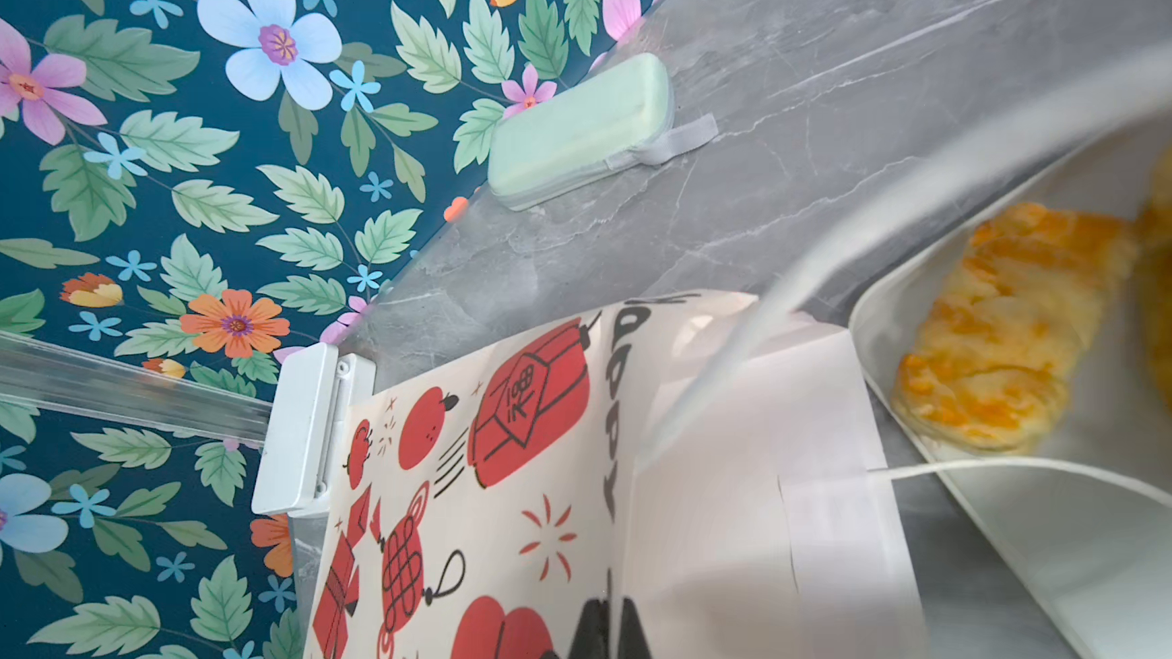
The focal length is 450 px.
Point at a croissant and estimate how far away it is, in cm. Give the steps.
Location: (1010, 326)
Opposite edges: (955, 445), (1065, 211)
Span in the image = √((1065 - 955)² + (445 - 211)²) = 259 px
Physical span ≈ 10.6 cm
Depth = focal length × physical span / span in the image = 450 × 10.6 / 259 = 18.4 cm
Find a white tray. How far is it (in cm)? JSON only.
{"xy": [1055, 534], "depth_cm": 19.5}
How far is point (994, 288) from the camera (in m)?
0.195
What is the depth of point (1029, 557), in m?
0.197
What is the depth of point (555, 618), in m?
0.106
